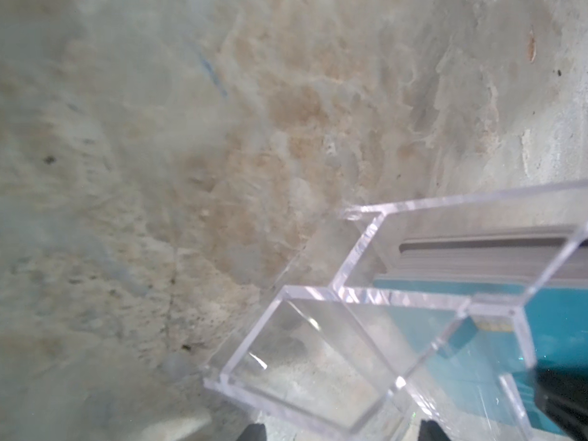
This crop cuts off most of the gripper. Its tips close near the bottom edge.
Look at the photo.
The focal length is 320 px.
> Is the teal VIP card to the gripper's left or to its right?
right
